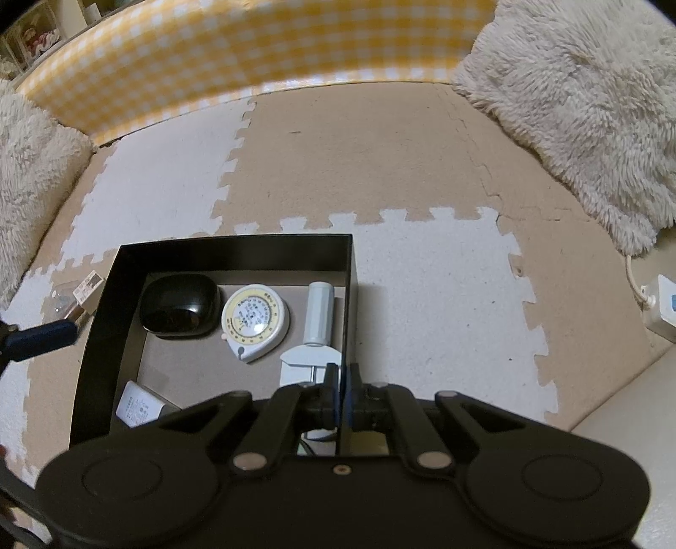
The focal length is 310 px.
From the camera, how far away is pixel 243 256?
22.3cm

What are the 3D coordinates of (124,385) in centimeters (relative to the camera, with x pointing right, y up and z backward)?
(-18.9, -7.9, -21.1)

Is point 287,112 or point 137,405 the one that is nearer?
point 137,405

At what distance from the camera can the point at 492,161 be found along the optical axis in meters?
0.31

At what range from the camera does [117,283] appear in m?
0.21

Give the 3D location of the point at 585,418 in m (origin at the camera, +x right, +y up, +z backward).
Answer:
(0.180, -0.094, -0.170)

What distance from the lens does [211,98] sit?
417 mm

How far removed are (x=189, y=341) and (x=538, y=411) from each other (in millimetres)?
287

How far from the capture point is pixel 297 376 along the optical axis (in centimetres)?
20.8

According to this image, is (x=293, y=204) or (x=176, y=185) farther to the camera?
(x=176, y=185)

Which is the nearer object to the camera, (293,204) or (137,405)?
(137,405)

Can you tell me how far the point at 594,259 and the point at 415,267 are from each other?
19.7cm

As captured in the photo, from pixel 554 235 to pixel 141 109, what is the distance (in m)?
0.65

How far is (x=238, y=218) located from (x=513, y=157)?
0.32 meters

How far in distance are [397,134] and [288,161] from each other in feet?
0.44

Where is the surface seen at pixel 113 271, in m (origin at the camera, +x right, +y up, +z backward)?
(-0.189, 0.017, -0.204)

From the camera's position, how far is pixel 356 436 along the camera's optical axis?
17.8 centimetres

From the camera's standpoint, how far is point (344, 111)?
0.37 metres

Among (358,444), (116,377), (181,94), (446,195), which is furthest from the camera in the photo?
(181,94)

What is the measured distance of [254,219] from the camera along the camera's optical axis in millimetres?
296

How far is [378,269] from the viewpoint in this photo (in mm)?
259

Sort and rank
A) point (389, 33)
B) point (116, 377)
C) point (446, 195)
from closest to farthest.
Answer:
point (116, 377)
point (446, 195)
point (389, 33)

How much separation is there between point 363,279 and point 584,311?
0.676ft
